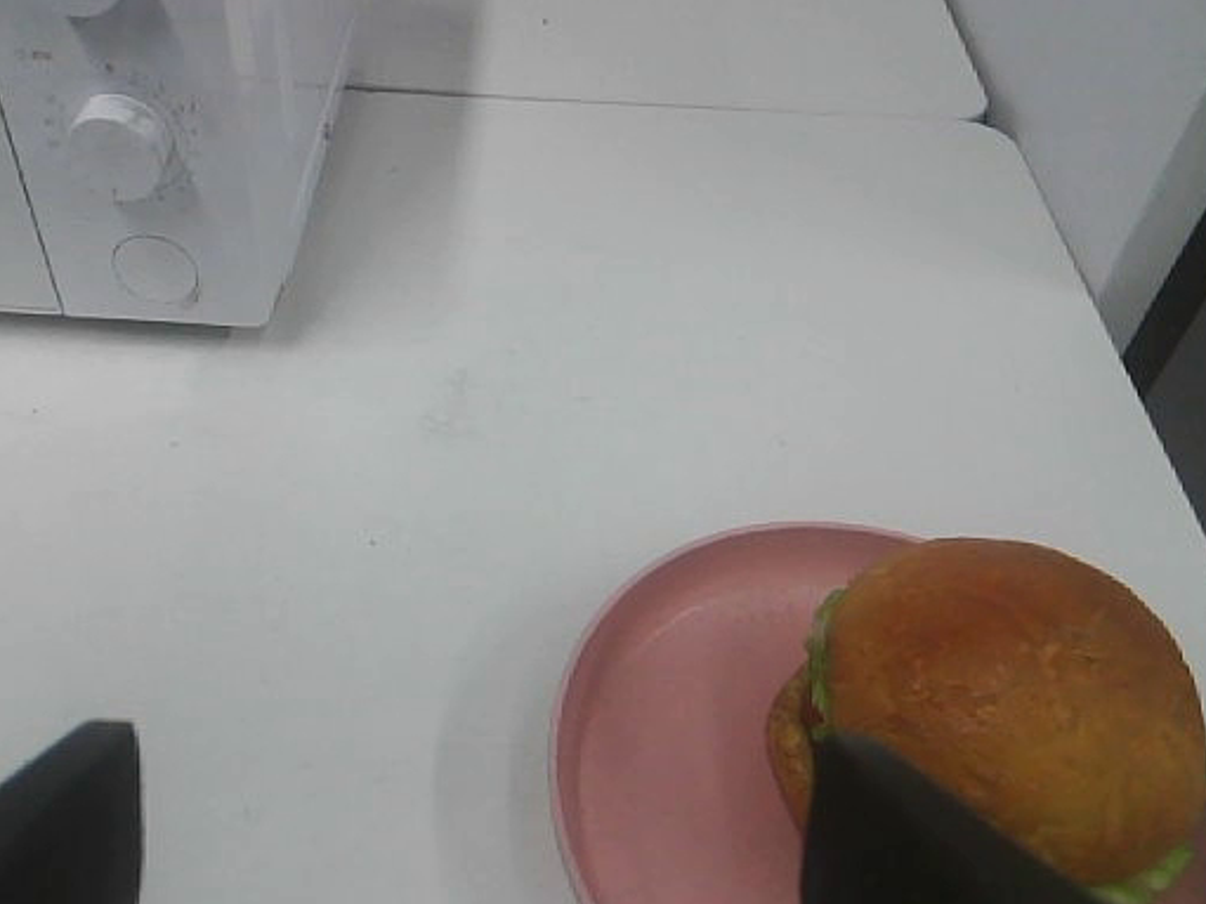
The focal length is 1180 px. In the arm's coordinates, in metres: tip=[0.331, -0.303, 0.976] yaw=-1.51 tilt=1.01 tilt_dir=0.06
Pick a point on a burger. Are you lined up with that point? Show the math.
Burger: pixel (1001, 664)
Spot straight below the gripper: below the picture
Offset right in the picture: about 0.132 m
Offset up in the picture: about 0.096 m
Picture right, in the arm's axes = (cos(yaw), sin(yaw)) = (cos(-1.51), sin(-1.51)) = (0.061, -0.998)
Picture up, in the arm's axes = (-sin(yaw), cos(yaw)) = (0.998, 0.061)
Move = offset right * picture right + offset up * picture up = 0.132 * (0.061, -0.998) + 0.096 * (0.998, 0.061) = (0.104, -0.126) m
Target = tip + move = (0.331, -0.303) + (0.104, -0.126) = (0.435, -0.429) m
Distance to move = sqrt(0.104^2 + (-0.126)^2) = 0.163 m
Lined up (within 0.02 m)? 0.163 >= 0.02, so no
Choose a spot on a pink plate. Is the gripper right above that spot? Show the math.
Pink plate: pixel (678, 832)
Spot straight below the gripper: below the picture
Offset right in the picture: about 0.067 m
Offset up in the picture: about 0.089 m
Picture right, in the arm's axes = (cos(yaw), sin(yaw)) = (cos(-1.51), sin(-1.51)) = (0.061, -0.998)
Picture up, in the arm's axes = (-sin(yaw), cos(yaw)) = (0.998, 0.061)
Move = offset right * picture right + offset up * picture up = 0.067 * (0.061, -0.998) + 0.089 * (0.998, 0.061) = (0.093, -0.061) m
Target = tip + move = (0.331, -0.303) + (0.093, -0.061) = (0.424, -0.364) m
Distance to move = sqrt(0.093^2 + (-0.061)^2) = 0.111 m
Lined up (within 0.02 m)? 0.111 >= 0.02, so no
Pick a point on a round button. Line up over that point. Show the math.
Round button: pixel (152, 265)
Spot straight below the gripper: below the picture
Offset right in the picture: about -0.132 m
Offset up in the picture: about 0.339 m
Picture right, in the arm's axes = (cos(yaw), sin(yaw)) = (cos(-1.51), sin(-1.51)) = (0.061, -0.998)
Picture up, in the arm's axes = (-sin(yaw), cos(yaw)) = (0.998, 0.061)
Move = offset right * picture right + offset up * picture up = -0.132 * (0.061, -0.998) + 0.339 * (0.998, 0.061) = (0.330, 0.152) m
Target = tip + move = (0.331, -0.303) + (0.330, 0.152) = (0.661, -0.151) m
Distance to move = sqrt(0.330^2 + 0.152^2) = 0.363 m
Lined up before moving (within 0.02 m)? 0.363 >= 0.02, so no
